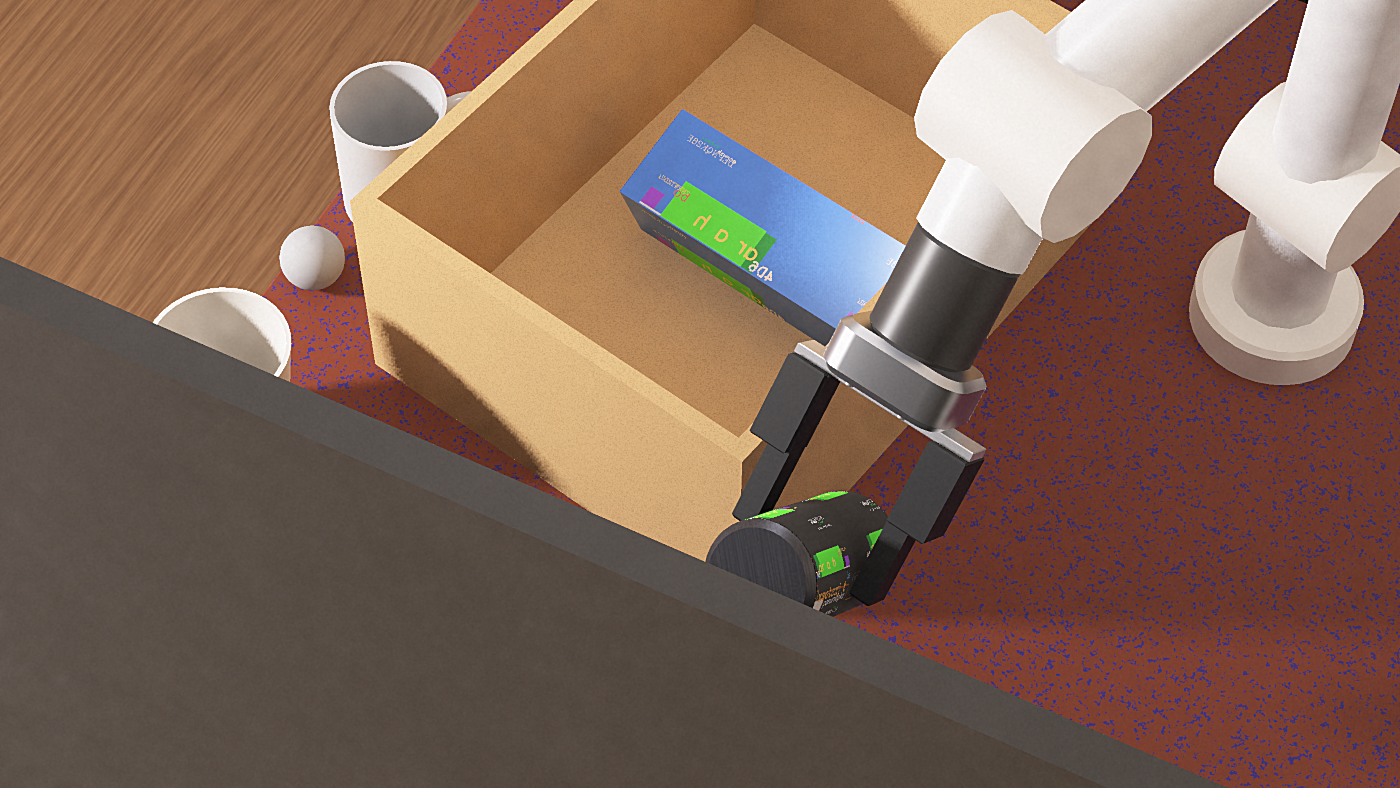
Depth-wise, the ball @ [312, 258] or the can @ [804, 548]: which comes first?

The can

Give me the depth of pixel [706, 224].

1.78 m

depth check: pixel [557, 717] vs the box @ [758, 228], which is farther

The box @ [758, 228]

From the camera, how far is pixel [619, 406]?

1.60 m

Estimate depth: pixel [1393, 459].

1.76 m

